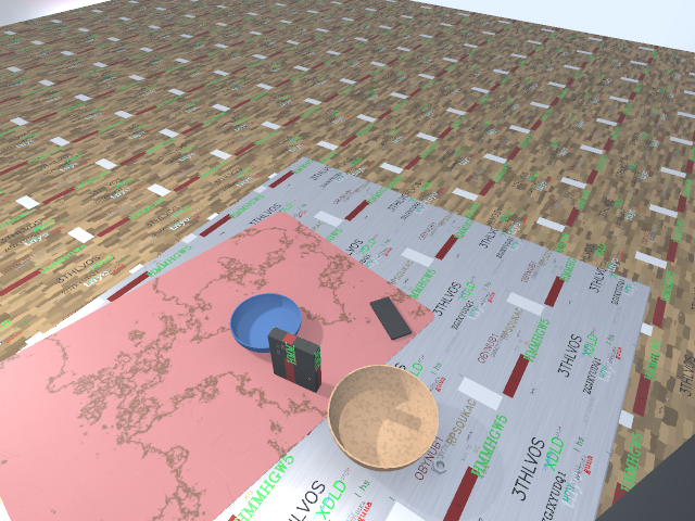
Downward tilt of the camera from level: 43 deg
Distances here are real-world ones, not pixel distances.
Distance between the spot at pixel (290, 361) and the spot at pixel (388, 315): 0.161 meters
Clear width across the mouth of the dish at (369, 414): 0.111 meters
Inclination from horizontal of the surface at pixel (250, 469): 0 deg
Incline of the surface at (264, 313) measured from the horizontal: 0 deg
